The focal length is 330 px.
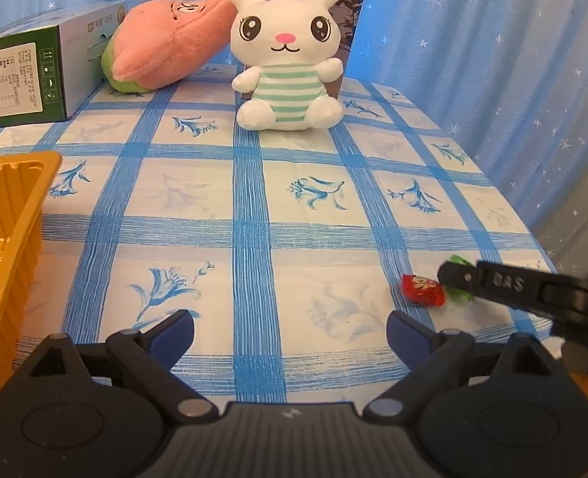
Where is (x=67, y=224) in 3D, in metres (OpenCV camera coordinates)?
(-0.183, -0.011, 0.218)

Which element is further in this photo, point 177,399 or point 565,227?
point 565,227

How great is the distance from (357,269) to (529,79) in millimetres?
622

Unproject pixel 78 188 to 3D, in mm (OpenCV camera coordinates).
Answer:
(-194, -45, 245)

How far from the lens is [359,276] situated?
24.3 centimetres

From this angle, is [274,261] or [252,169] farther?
[252,169]

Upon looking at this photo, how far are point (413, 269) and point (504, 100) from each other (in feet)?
1.836

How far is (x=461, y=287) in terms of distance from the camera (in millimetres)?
216

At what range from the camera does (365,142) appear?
388 millimetres

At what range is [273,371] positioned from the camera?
18.2cm

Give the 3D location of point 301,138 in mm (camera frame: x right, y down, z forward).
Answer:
(8, -115, 363)

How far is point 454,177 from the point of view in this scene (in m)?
0.380

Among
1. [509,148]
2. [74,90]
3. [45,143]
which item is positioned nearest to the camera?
[45,143]

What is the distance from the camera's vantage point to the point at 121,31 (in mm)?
325

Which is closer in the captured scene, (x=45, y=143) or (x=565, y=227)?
(x=45, y=143)

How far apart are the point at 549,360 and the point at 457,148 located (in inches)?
17.80

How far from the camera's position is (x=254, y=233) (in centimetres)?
25.1

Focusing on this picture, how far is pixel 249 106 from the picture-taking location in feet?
1.057

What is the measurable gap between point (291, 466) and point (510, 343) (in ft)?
0.236

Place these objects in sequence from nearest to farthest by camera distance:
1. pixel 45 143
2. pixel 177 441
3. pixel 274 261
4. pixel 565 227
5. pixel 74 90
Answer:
pixel 177 441, pixel 274 261, pixel 45 143, pixel 74 90, pixel 565 227

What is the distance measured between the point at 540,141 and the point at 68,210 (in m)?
0.951

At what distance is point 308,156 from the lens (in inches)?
13.35

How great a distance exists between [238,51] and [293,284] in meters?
0.262
